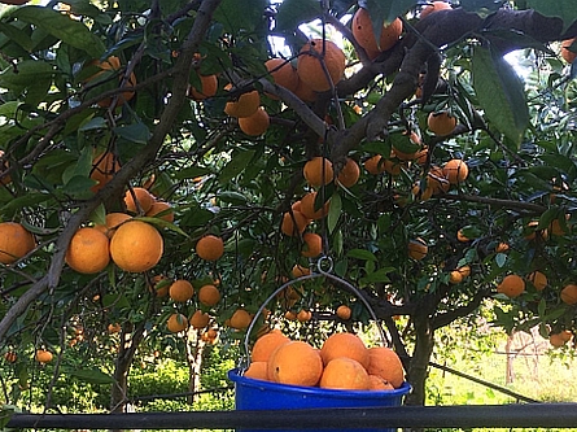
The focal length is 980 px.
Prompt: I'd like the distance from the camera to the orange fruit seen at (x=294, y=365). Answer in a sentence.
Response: The orange fruit seen at (x=294, y=365) lies at roughly 1.33 m from the camera.

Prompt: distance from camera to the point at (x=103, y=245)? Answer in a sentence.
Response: From where the picture was taken, the point at (x=103, y=245) is about 1.34 m away.

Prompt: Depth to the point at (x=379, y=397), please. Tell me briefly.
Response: The scene depth at the point at (x=379, y=397) is 1.29 m.

